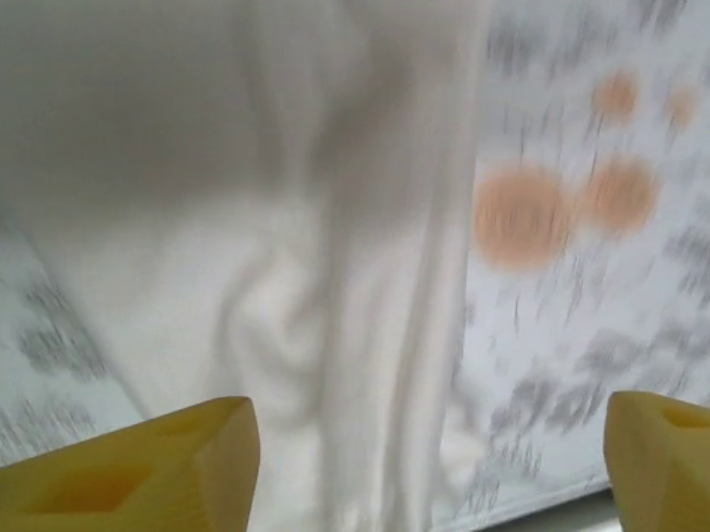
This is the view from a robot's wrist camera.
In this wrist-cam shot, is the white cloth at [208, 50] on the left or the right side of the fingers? Left
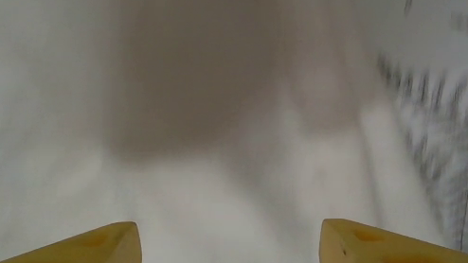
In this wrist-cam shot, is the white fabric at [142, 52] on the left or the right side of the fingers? Left
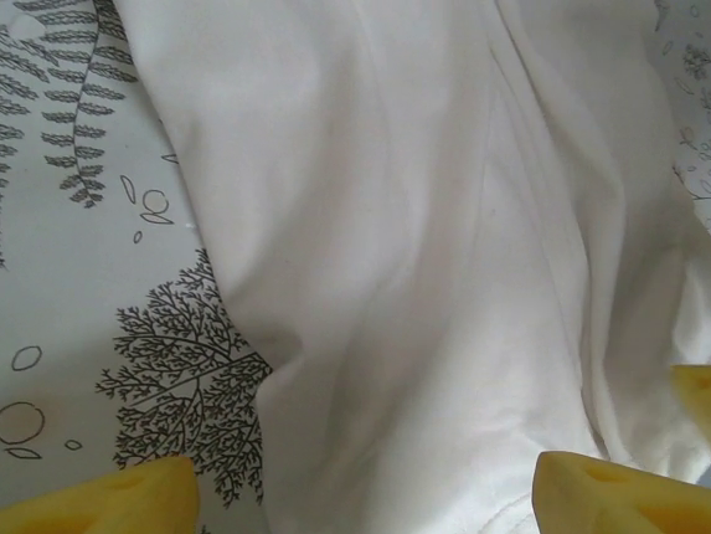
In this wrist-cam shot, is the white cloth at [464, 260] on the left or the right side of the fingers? Right
